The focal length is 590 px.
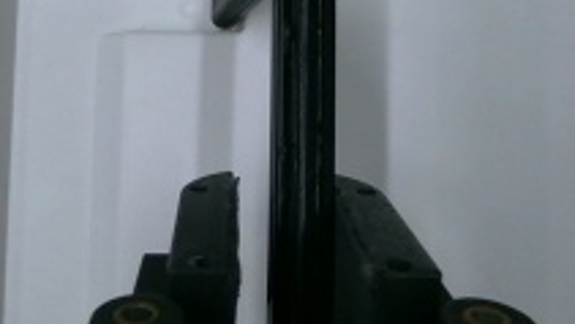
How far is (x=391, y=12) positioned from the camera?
17.1 centimetres

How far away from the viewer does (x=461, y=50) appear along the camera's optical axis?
0.17m

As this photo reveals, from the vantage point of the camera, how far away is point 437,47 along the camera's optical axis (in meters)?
0.17

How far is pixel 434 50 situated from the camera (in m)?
0.17

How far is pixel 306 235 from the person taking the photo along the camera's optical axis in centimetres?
8.9

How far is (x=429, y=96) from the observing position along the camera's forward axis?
170mm

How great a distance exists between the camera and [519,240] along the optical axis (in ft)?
0.56

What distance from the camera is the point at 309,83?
0.294 ft

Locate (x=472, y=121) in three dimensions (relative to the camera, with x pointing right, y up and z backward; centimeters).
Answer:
(5.0, 1.1, -17.1)

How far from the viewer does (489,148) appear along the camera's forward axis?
0.560ft
